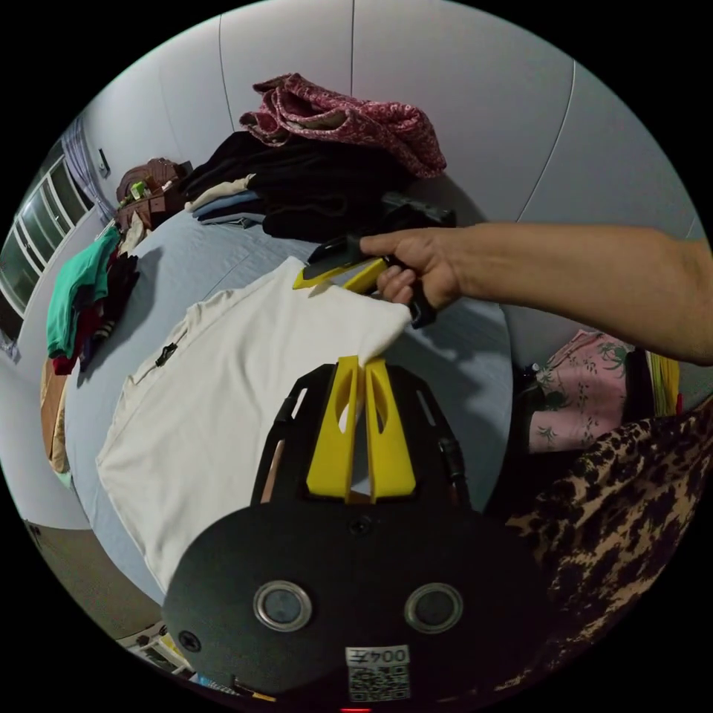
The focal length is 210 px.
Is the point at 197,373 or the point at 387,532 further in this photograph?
the point at 197,373

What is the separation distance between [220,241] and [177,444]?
47.9cm

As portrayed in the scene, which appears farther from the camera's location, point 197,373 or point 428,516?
point 197,373

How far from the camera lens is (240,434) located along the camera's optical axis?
0.245 metres

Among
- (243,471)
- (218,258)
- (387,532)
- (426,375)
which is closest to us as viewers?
(387,532)

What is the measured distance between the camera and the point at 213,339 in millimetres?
296

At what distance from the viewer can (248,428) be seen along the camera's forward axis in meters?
0.249

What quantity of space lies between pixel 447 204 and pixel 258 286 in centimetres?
49.4

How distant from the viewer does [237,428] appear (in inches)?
9.74

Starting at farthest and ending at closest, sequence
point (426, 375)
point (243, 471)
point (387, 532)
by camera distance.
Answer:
point (426, 375), point (243, 471), point (387, 532)

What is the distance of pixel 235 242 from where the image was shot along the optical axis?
41.2 cm

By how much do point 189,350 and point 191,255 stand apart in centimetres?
31.4

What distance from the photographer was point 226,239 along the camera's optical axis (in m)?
0.418

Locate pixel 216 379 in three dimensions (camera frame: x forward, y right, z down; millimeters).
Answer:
(271, -213, 23)

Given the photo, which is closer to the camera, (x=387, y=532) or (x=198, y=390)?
(x=387, y=532)

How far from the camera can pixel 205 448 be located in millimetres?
233

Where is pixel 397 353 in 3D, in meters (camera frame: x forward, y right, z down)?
(0.314, 0.059, -0.015)

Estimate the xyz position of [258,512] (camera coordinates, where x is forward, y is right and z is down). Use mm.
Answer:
(47, -29, 43)

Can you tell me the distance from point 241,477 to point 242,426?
69 millimetres

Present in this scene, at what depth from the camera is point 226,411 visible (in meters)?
0.256

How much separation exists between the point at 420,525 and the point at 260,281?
416mm

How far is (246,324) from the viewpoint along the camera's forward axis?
0.306 meters

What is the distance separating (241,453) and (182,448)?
0.347 ft
